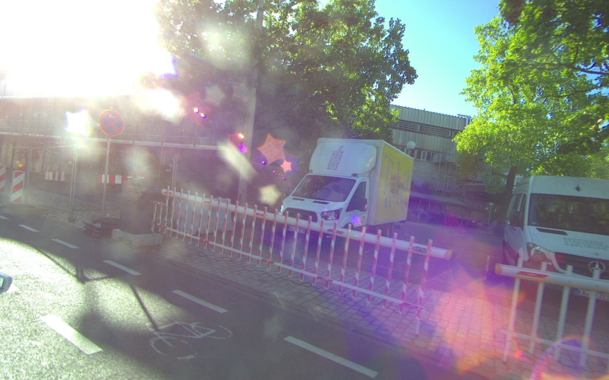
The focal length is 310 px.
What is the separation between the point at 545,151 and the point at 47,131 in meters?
33.3

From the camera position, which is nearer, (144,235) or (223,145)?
(144,235)

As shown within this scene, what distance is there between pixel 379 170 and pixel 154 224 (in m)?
6.27

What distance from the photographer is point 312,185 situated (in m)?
10.1

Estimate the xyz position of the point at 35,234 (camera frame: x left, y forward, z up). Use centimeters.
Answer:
(589, 682, -75)

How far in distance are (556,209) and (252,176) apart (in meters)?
12.0

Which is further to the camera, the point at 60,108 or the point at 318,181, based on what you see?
the point at 60,108

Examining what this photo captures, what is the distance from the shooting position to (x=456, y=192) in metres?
42.6

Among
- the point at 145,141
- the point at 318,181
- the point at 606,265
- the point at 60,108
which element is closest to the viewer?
the point at 606,265

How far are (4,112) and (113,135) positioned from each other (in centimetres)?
3072

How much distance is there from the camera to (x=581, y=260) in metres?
5.35

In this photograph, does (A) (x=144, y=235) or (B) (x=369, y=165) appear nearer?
(A) (x=144, y=235)

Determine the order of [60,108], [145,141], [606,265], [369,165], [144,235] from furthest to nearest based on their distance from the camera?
[60,108] > [145,141] > [369,165] > [144,235] > [606,265]

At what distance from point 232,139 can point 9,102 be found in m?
25.6

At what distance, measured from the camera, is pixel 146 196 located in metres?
6.99

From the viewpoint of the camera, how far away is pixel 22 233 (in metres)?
6.69

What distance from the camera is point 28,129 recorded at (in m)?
26.1

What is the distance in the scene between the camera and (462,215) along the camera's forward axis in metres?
33.7

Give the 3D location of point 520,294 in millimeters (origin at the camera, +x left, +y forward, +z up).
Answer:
(-4373, 6387, -1898)

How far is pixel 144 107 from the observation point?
1989 cm

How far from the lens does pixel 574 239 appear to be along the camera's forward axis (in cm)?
575

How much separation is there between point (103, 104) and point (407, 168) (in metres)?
21.1

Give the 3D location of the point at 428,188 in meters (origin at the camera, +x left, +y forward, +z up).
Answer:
(-15.39, 39.12, 1.22)
